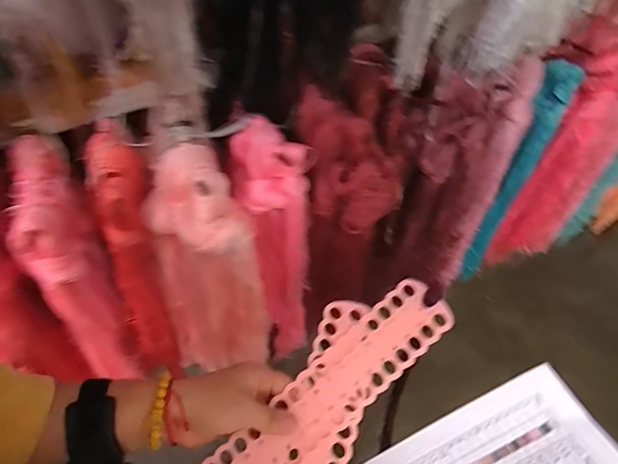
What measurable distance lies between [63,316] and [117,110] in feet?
0.93

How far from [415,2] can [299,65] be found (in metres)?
0.15

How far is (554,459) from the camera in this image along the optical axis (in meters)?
0.33

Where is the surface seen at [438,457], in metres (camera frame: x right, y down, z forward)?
(0.108, 0.190, 0.357)

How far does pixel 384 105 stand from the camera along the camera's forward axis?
1.932ft

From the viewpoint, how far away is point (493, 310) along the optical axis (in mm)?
1591

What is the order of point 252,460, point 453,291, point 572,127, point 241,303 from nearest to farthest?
1. point 252,460
2. point 241,303
3. point 572,127
4. point 453,291

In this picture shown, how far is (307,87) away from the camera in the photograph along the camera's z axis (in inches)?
22.04

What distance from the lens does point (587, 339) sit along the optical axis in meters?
1.76

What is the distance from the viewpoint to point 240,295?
0.60m

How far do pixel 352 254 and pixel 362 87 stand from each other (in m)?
0.25

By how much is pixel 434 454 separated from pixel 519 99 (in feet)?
1.61

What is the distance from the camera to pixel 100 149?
0.50 meters

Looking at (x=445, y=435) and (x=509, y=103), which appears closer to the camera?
(x=445, y=435)

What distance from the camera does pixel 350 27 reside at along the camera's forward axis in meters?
0.50

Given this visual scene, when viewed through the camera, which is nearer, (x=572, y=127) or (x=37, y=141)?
(x=37, y=141)

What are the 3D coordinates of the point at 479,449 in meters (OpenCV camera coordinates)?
(0.139, 0.178, 0.350)

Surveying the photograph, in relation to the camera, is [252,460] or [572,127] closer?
[252,460]

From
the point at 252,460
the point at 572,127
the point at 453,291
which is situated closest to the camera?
the point at 252,460

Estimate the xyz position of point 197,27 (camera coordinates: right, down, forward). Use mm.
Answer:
(-116, -211, 420)

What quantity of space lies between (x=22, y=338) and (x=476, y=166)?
69.4 cm

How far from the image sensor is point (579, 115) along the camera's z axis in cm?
78.4

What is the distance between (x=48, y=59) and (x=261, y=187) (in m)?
0.27
